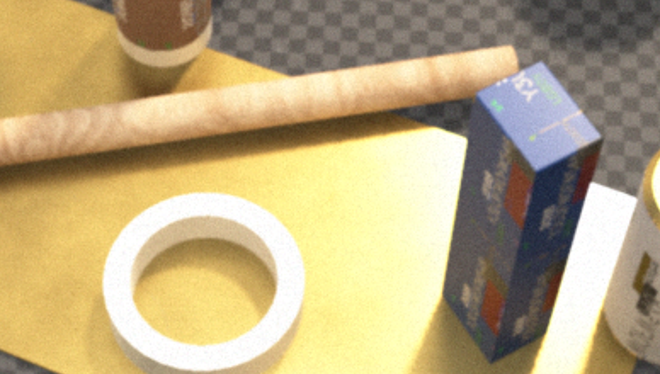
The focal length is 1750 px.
**Question:** The spot at <19, 228> is how far from the camera, in m? Digits only.
**Answer:** 0.924

**Question:** What's the camera's distance to the spot at <240, 339>, in m? Digits only.
**Answer:** 0.867

**Question:** What is the distance between the spot at <642, 245> and the hammer near <157, 119>, measured point to point, in m? Digits only.
**Answer:** 0.270

**Question:** Is the distance from the camera to the spot at <642, 245> greater than the distance to the spot at <507, 56>? (yes/no)
**Answer:** no

